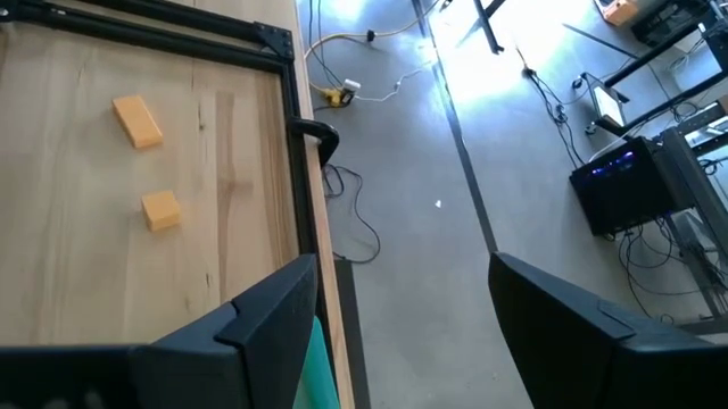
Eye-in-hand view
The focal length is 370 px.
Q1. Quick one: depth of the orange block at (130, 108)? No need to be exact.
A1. 421 mm

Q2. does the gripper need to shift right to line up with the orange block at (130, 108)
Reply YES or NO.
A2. NO

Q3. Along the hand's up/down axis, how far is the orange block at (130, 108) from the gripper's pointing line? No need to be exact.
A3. Up: 13 mm

